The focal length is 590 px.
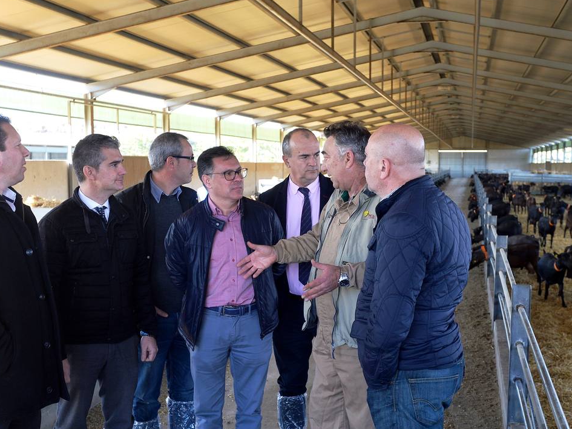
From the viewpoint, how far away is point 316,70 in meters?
17.2

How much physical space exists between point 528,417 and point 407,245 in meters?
1.55

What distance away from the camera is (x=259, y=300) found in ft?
10.2

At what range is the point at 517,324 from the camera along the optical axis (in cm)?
335

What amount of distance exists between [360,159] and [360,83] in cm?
1983

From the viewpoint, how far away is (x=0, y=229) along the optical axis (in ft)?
7.79

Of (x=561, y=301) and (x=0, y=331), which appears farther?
(x=561, y=301)

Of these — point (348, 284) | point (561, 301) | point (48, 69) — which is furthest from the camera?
point (48, 69)

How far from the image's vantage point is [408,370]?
7.26ft

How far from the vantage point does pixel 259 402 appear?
3.17m

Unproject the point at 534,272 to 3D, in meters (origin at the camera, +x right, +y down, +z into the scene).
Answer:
(4.33, 1.01, 10.17)

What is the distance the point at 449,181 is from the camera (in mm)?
41538

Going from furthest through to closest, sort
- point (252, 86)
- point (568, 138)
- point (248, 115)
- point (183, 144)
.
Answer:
point (568, 138) > point (248, 115) > point (252, 86) > point (183, 144)

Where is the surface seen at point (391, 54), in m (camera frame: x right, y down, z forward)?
(2.97, -4.52, 16.63)

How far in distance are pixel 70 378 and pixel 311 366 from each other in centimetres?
273

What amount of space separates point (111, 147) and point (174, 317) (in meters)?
1.07

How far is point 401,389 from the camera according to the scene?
87.7 inches

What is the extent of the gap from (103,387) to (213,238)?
0.94 meters

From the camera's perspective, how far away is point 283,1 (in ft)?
37.4

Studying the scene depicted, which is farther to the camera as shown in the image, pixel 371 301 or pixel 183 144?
pixel 183 144

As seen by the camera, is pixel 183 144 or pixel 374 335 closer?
pixel 374 335

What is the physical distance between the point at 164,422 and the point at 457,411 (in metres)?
2.16

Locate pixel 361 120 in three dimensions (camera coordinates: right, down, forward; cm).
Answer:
(432, -538, 3360)
